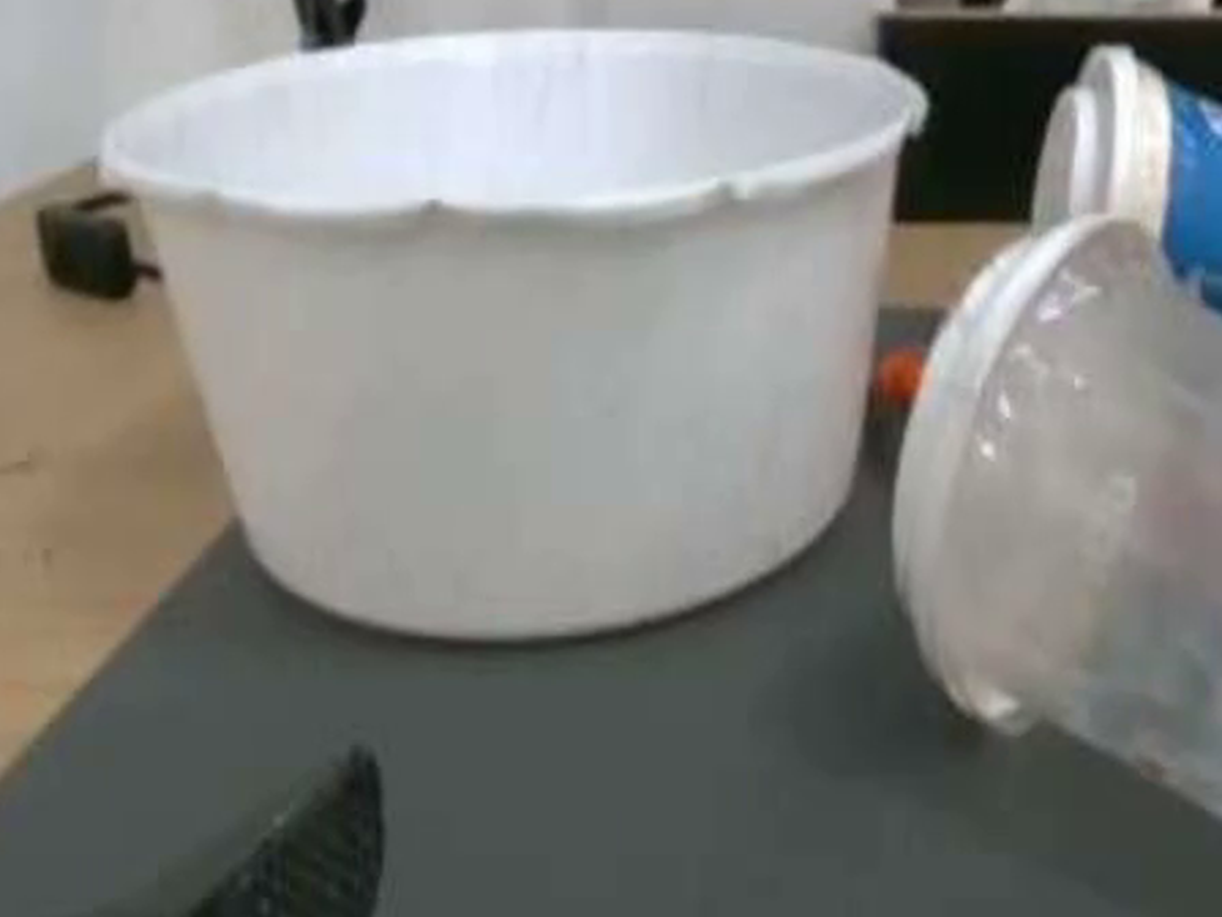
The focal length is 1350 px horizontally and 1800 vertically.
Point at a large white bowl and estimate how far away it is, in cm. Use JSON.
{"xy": [527, 296], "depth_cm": 29.7}
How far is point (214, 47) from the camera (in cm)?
78.6
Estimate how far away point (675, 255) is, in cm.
30.4
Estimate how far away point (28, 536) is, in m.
0.40
